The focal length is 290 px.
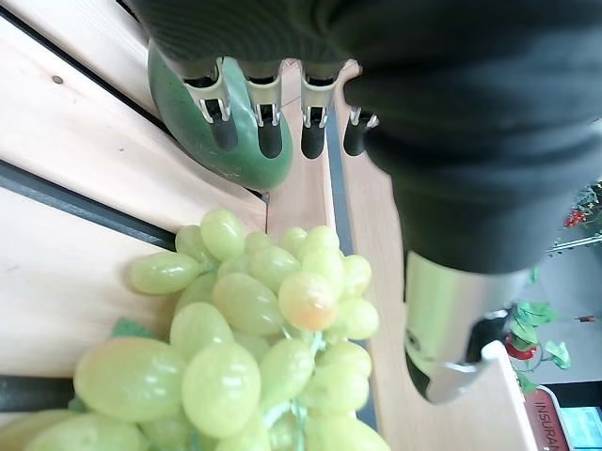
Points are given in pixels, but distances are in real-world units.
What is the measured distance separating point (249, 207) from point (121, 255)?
0.107 m

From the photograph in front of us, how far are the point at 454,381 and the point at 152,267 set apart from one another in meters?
0.125

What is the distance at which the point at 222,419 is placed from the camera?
0.271 ft

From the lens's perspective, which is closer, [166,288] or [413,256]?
[413,256]

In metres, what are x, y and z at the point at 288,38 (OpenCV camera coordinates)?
(-0.005, -0.048, 0.070)

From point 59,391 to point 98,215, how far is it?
69mm

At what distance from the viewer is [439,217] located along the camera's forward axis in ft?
0.210

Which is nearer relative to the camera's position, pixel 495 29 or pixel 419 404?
pixel 495 29

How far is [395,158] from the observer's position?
62 millimetres

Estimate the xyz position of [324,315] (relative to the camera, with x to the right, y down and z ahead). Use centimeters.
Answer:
(0.7, 3.1, 12.5)

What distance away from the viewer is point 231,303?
4.77 inches

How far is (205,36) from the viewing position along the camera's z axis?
0.072 m

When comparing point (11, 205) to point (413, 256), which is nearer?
point (413, 256)

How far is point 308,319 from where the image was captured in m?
0.124

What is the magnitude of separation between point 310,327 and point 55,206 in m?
0.113

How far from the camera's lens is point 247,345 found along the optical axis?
121mm

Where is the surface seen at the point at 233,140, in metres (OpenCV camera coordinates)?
(-0.038, -0.052, 0.151)

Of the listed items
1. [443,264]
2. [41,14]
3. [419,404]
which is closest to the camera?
[443,264]

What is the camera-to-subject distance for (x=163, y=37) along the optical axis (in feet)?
0.245

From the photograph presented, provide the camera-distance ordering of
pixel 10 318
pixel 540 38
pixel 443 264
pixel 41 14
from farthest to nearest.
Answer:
1. pixel 41 14
2. pixel 10 318
3. pixel 443 264
4. pixel 540 38

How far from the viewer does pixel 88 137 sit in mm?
133

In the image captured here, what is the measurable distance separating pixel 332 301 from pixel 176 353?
6.4 centimetres

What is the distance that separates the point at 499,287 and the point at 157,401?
9.9 centimetres
